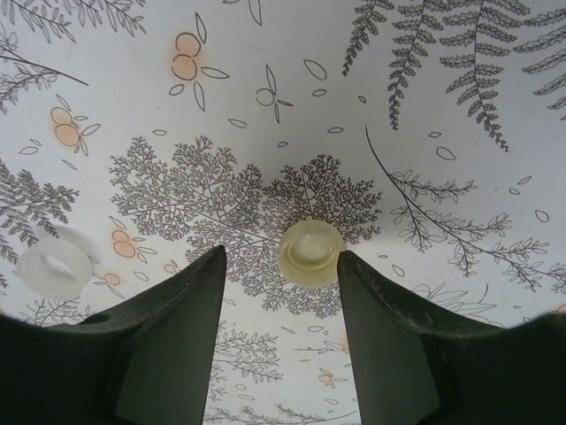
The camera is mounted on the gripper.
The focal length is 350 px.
Horizontally, the small round pale-yellow plastic cap located at 311,252 is offset from the gripper to the right.
